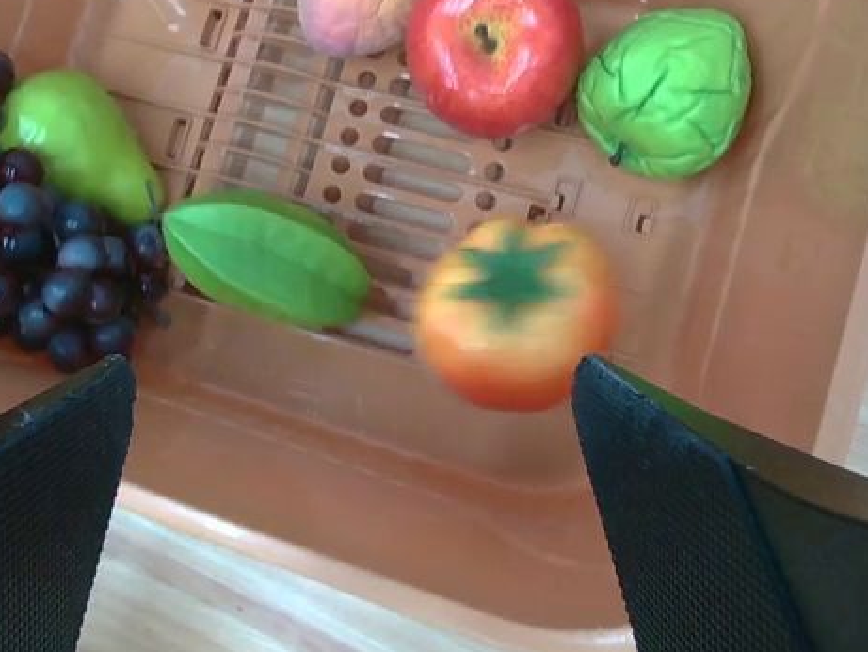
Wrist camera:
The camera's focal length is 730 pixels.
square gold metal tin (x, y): Not found
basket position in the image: (829, 104)
